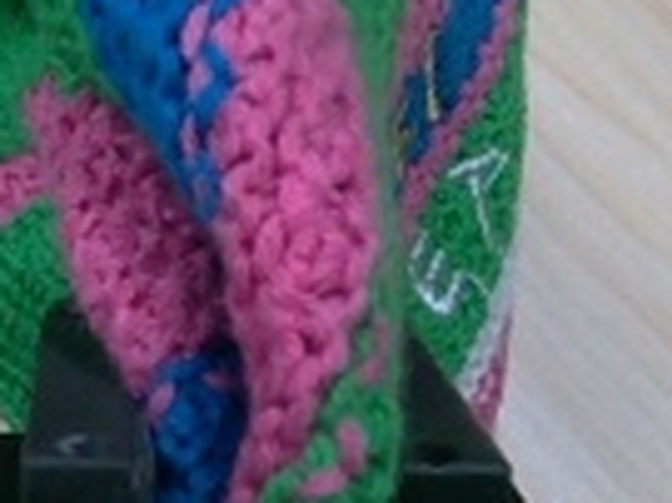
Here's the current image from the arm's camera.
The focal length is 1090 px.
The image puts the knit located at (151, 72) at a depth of 77 mm.
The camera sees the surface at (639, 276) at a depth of 268 mm.
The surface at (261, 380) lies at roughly 75 mm from the camera.
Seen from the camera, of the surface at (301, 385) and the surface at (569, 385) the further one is the surface at (569, 385).
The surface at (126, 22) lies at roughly 78 mm from the camera.
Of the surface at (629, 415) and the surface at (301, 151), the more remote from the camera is the surface at (629, 415).
